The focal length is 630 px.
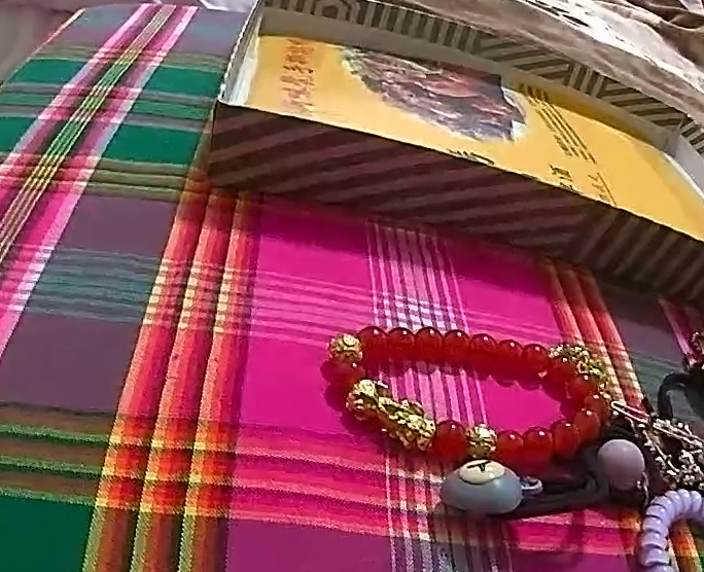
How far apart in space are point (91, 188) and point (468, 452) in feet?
0.54

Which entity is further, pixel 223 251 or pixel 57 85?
pixel 57 85

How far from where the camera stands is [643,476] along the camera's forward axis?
0.562 feet

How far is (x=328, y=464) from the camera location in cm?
15.3

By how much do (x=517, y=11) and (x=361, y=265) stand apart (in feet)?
2.97

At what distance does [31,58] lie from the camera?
315 millimetres

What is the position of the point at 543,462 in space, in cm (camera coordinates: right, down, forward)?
(5.4, 4.7, 16.7)

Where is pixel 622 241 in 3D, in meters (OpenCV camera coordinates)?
(0.113, -0.024, 0.253)

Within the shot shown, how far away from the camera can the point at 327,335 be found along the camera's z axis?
0.19m

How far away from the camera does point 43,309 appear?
0.17 metres

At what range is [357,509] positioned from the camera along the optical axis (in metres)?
0.15

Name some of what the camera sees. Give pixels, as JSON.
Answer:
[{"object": "red bead bracelet", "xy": [465, 394]}]

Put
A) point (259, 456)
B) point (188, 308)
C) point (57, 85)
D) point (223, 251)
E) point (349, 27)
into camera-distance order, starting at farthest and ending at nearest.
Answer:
point (349, 27) > point (57, 85) > point (223, 251) > point (188, 308) > point (259, 456)

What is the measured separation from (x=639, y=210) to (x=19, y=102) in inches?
12.79

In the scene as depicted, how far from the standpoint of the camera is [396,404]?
6.47 inches

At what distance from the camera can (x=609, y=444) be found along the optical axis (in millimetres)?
171

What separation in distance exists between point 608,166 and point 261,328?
0.28 metres
